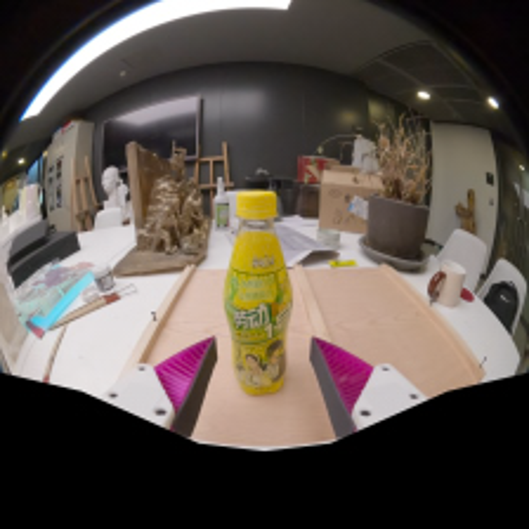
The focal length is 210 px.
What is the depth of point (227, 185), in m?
2.265
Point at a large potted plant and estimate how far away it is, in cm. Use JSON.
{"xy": [397, 220], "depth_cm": 49.8}
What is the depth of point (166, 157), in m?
2.051
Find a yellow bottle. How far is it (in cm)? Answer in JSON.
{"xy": [258, 291], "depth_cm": 15.7}
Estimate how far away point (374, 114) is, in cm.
221.3
